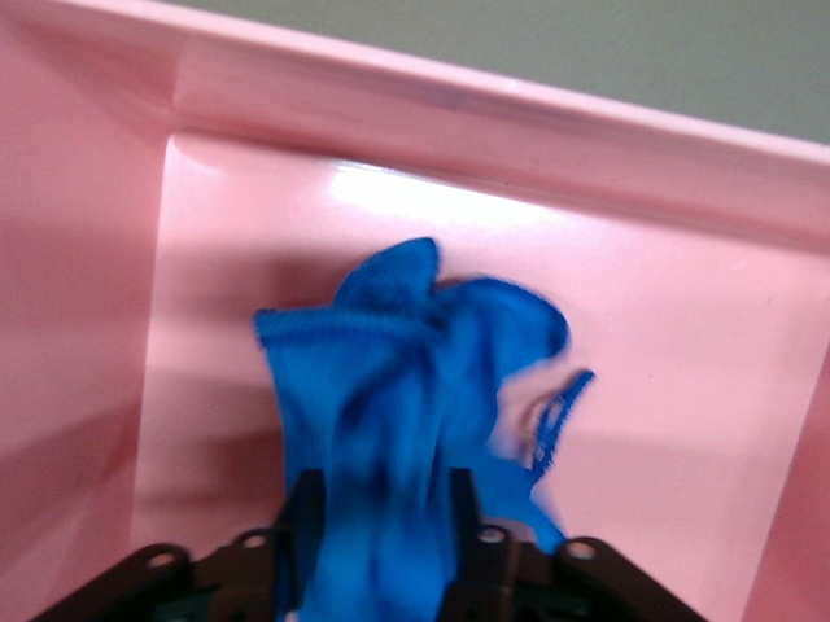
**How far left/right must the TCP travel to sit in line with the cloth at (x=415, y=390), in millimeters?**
right: 10 millimeters

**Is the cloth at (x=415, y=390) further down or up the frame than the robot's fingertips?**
up

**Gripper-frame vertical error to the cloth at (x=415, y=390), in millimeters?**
up: 32 millimeters

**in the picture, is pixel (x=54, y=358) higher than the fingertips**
yes

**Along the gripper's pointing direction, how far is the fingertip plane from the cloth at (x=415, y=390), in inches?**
0.4 inches

